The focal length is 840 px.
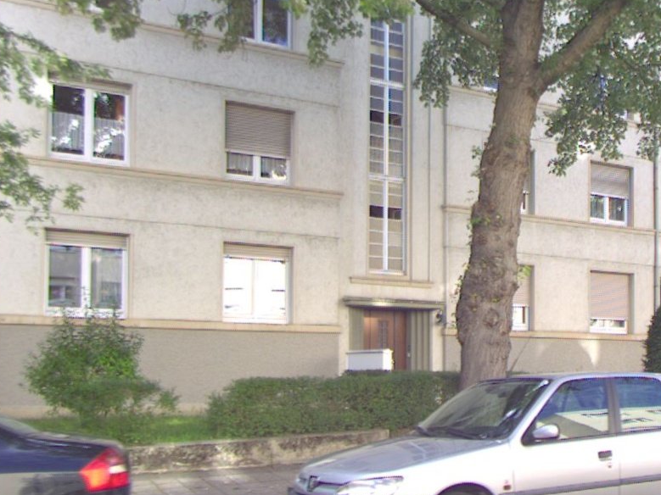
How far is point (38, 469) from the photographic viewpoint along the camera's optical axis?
172 inches

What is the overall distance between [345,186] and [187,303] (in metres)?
4.66

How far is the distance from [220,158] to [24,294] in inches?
195

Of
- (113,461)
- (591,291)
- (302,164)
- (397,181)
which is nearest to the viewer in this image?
(113,461)

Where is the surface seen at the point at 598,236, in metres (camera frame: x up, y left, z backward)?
(0.33, -7.60, -23.12)

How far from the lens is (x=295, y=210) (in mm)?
19506

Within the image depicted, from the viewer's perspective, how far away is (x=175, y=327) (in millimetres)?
18122

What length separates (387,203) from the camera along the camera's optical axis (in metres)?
23.4

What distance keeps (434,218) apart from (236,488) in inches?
510

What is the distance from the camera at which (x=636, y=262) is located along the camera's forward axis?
2354 centimetres

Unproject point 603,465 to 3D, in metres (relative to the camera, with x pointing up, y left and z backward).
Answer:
(-1.59, -2.07, -6.04)

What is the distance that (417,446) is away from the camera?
18.1 feet

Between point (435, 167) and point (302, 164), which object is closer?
point (302, 164)

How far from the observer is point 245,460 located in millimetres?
10802

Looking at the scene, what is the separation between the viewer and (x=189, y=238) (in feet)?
60.6

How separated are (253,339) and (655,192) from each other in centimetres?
1301

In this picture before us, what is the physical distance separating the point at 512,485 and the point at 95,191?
45.3ft

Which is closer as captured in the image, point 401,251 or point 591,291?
point 401,251

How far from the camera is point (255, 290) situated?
19545mm

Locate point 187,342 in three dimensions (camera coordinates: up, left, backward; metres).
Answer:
(-1.97, 3.02, -18.19)

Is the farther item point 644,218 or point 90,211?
point 644,218

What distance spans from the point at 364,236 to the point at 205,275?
4.14 m

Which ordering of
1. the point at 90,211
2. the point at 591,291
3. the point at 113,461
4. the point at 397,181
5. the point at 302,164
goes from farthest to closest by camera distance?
the point at 591,291, the point at 397,181, the point at 302,164, the point at 90,211, the point at 113,461
